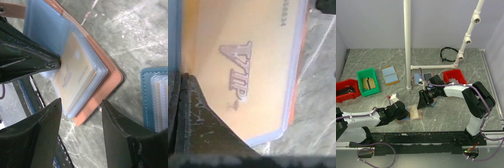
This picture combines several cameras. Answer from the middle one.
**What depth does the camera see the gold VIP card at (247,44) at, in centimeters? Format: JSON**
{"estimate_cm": 15.8}

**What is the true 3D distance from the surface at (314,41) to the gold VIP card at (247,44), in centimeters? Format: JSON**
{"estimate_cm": 6.9}

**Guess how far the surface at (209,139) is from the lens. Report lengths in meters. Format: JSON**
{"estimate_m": 0.084}

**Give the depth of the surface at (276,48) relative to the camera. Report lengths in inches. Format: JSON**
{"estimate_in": 6.6}

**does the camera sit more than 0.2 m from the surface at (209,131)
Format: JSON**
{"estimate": false}

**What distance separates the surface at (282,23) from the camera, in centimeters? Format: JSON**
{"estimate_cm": 16.3}

